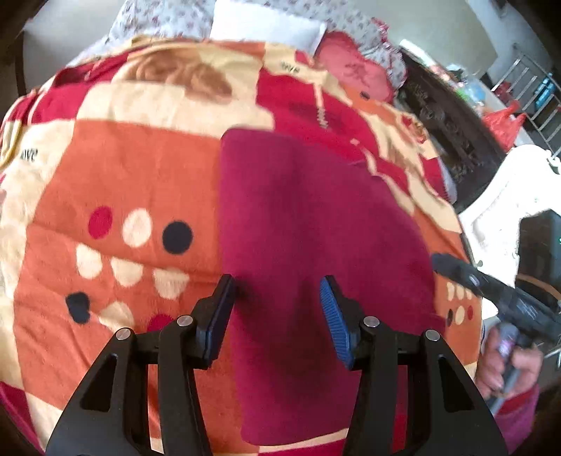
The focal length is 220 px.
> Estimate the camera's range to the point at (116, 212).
162 millimeters
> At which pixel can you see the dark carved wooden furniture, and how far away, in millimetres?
(452, 140), 761 millimeters
